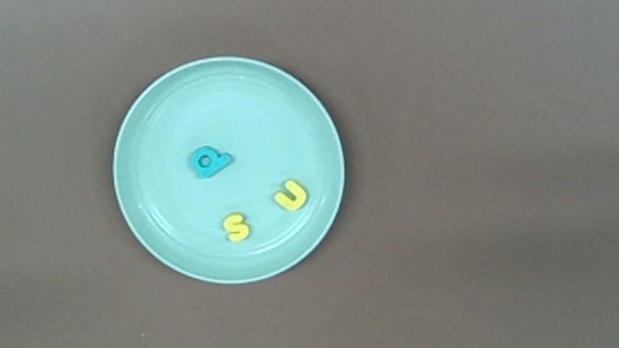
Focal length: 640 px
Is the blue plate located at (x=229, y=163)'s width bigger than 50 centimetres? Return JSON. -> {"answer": false}
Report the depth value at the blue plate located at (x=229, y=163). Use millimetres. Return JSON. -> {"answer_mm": 569}
